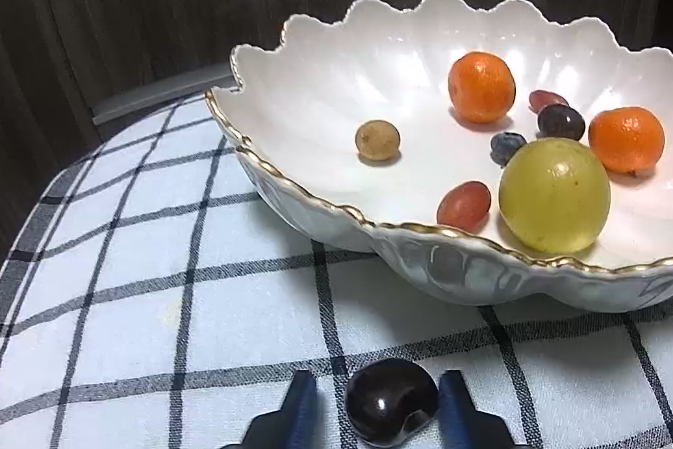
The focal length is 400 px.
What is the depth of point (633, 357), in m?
0.132
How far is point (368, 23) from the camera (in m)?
0.246
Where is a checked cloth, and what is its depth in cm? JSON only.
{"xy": [134, 331], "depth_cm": 14.9}
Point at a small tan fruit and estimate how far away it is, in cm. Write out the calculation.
Pixel: (378, 140)
Edges: (377, 119), (377, 165)
Apparent size = 165 − 119 = 46 px
True size ≈ 2.4 cm
Distance from the camera = focal length × true size / apparent size = 400 × 2.4 / 46 = 20.9 cm
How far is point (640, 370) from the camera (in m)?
0.128
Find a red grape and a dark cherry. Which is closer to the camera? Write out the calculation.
Red grape: at (464, 205), depth ≈ 16.0 cm
Dark cherry: at (392, 401), depth ≈ 11.0 cm
Comparison: 11.0 < 16.0
Answer: dark cherry
